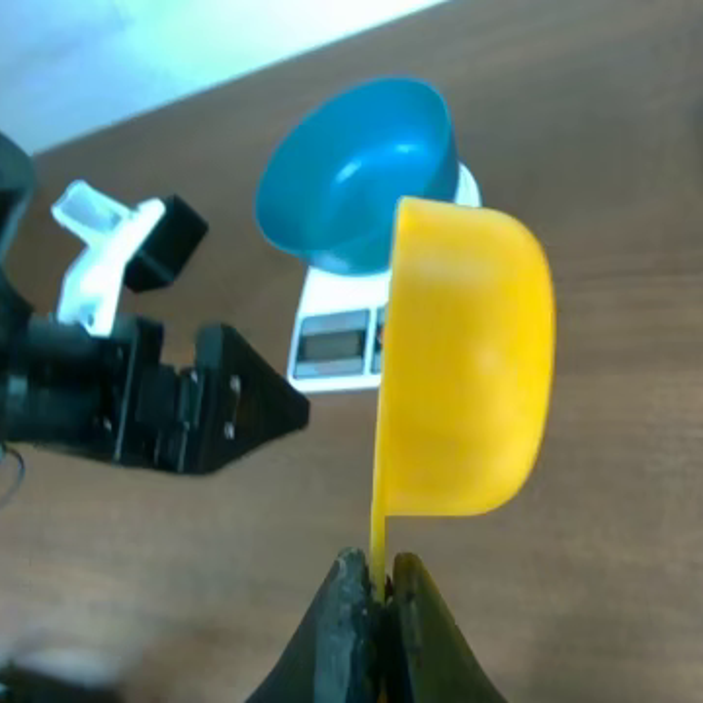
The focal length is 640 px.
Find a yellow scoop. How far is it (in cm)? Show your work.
Position in the image: (467, 325)
Edges: (379, 397), (545, 409)
Span in pixels = √((545 − 379)² + (409 − 397)²) = 166 px
Real span ≈ 2.8 cm
Distance from the camera = focal length × real span ÷ span in pixels = 640 × 2.8 ÷ 166 = 10.8 cm
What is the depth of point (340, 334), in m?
0.512
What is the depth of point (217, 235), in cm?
69.7
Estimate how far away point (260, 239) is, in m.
0.656
